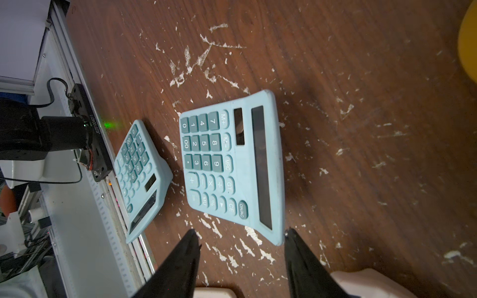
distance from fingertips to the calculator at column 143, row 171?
~214 mm
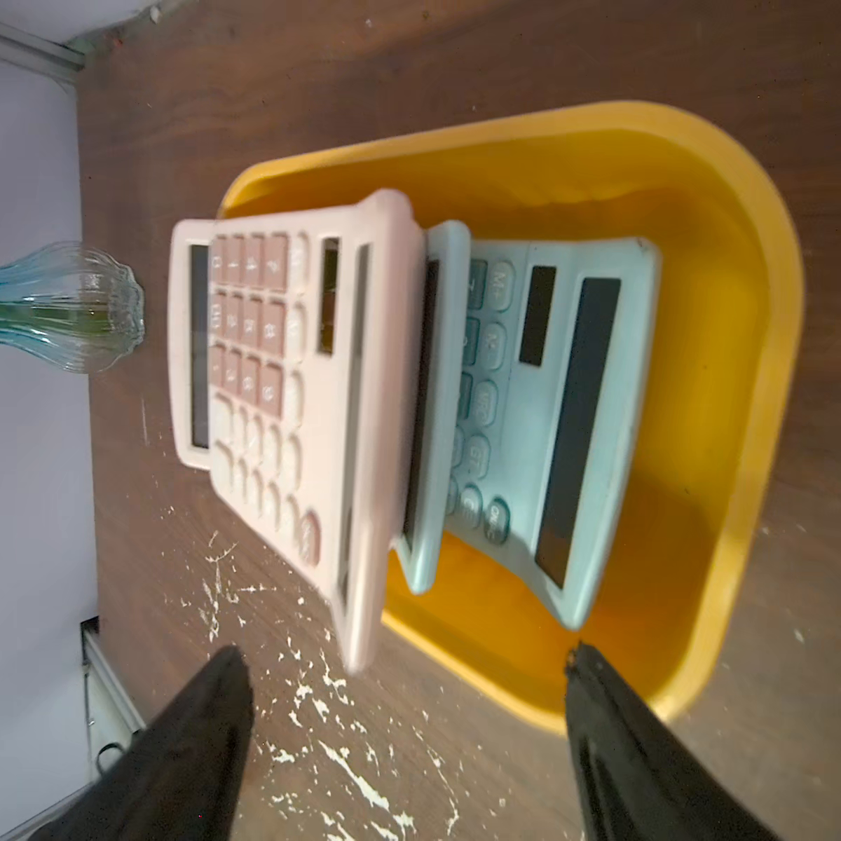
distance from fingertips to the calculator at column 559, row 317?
~112 mm
